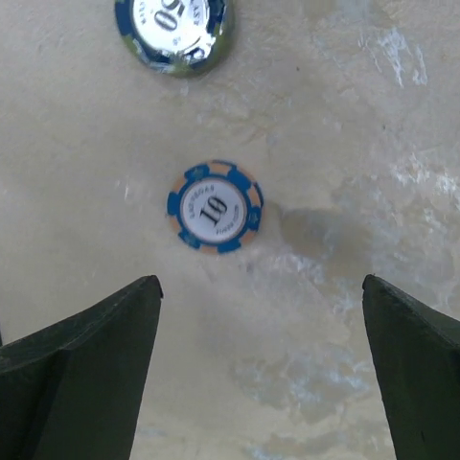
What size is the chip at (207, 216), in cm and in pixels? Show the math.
Actual size ~ 4.1 cm
Edges: (183, 241), (249, 174)
Size in the image = sqrt((249 - 183)**2 + (241 - 174)**2) = 94 px
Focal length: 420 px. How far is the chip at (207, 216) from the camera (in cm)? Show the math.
Depth = focal length * actual size / size in the image = 420 * 4.1 / 94 = 18.3 cm
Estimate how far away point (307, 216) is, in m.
0.181
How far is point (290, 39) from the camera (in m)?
0.157
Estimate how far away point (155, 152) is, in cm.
17.5
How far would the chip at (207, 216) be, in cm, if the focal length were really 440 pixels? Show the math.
Depth = focal length * actual size / size in the image = 440 * 4.1 / 94 = 19.2 cm
